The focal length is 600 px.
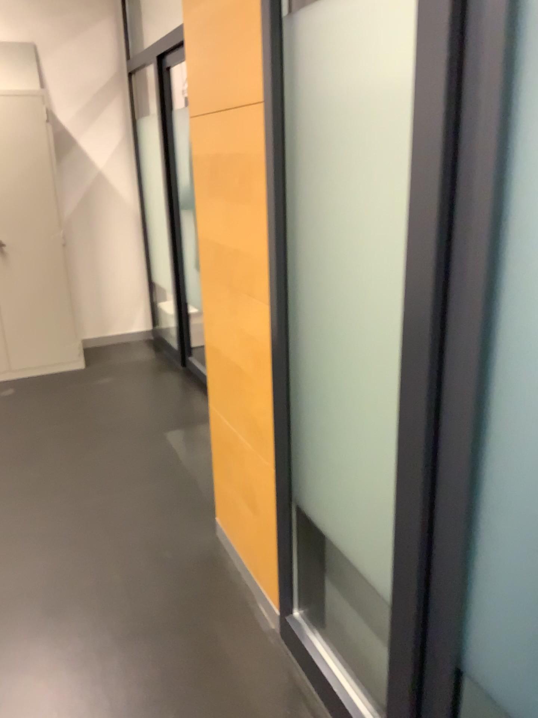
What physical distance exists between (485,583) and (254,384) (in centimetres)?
94

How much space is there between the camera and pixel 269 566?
197 centimetres

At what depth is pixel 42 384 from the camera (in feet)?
13.5

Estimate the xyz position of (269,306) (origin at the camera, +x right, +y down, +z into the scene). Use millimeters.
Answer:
(3, -120, 1592)

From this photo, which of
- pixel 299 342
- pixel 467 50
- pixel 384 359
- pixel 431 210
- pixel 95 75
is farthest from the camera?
pixel 95 75

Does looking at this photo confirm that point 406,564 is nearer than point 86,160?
Yes

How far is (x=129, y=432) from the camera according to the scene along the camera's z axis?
336 centimetres

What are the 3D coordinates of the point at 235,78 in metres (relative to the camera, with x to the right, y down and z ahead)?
(-0.09, -0.72, 1.58)

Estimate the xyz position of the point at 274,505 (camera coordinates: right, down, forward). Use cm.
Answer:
(2, 44, 171)

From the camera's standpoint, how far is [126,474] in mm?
2912

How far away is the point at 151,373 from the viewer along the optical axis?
427 centimetres

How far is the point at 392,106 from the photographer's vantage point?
103cm

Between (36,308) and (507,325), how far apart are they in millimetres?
3857

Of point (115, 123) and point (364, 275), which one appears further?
point (115, 123)

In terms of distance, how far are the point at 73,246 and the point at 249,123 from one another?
11.4 ft

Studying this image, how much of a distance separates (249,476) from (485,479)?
107cm

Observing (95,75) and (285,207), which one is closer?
(285,207)

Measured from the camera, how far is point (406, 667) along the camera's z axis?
1.29 metres

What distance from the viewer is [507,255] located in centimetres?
88

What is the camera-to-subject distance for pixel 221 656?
6.01 ft

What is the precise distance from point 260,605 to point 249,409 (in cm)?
70

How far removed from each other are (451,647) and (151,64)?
456 cm

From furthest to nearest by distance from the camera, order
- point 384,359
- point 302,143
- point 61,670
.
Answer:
point 61,670, point 302,143, point 384,359
